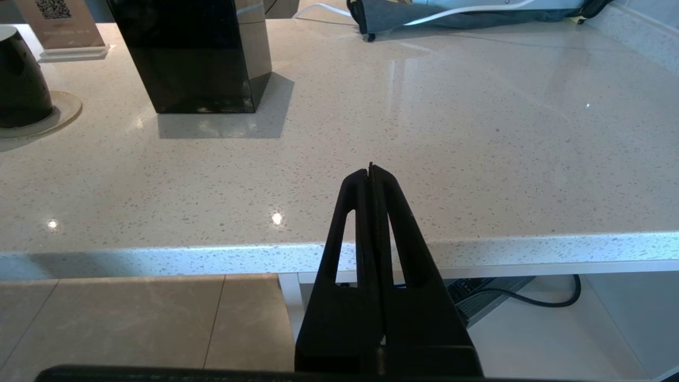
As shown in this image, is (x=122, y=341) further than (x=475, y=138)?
Yes

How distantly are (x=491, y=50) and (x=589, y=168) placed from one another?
27.6 cm

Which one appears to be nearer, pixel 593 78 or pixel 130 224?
pixel 130 224

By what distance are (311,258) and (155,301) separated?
105.6 cm

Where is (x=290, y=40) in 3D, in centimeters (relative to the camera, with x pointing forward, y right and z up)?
(58.3, -9.1, 26.2)

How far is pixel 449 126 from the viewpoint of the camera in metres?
0.37

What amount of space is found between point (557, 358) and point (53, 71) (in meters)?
1.27

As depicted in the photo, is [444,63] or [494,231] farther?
[444,63]

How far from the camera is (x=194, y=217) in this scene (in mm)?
287

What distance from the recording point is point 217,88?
38.6cm

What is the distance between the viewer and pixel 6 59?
1.180 feet

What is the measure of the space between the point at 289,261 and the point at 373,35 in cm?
45.3

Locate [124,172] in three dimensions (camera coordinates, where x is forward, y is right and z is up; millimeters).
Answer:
(333, -217, 20)

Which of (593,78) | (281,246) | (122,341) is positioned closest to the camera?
(281,246)

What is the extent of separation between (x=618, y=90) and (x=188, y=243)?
0.53 meters

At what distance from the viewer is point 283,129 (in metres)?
0.38

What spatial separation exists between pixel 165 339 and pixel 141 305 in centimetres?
15.9

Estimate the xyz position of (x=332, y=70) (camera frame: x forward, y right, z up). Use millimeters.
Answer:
(484, -17, 173)

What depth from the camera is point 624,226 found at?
0.27 metres

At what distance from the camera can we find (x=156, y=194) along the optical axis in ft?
1.01

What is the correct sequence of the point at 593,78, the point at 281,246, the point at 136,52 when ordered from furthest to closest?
the point at 593,78 > the point at 136,52 > the point at 281,246

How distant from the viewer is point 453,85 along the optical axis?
1.434 feet

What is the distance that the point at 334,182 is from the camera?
0.31m
